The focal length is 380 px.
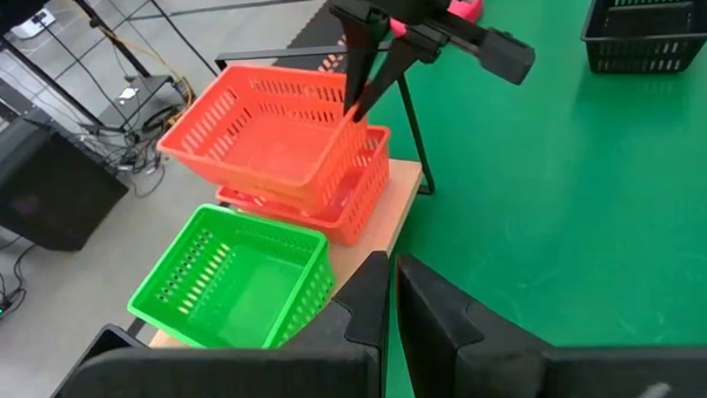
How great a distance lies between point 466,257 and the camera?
0.36 m

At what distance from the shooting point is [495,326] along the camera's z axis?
62mm

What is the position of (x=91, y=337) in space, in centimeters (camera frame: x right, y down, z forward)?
(-113.9, 60.2, 163.5)

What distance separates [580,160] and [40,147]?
231.1 centimetres

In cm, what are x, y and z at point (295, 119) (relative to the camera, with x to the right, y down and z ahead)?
(-5.7, -7.8, 37.4)

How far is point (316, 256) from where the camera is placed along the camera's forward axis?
11.24 inches

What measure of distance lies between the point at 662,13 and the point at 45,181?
94.58 inches

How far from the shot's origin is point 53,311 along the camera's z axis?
1.82 meters

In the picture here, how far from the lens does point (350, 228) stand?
1.092 feet

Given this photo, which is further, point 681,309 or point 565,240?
point 565,240

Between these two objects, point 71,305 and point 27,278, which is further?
point 27,278

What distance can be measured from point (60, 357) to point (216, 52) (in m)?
2.23

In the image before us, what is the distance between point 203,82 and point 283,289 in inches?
106.05

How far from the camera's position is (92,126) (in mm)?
2647

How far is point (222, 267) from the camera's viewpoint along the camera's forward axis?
37.7 cm

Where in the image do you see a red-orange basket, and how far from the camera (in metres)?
(270, 137), 0.379 metres

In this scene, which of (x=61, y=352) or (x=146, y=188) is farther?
(x=146, y=188)

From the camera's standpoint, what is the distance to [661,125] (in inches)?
14.66
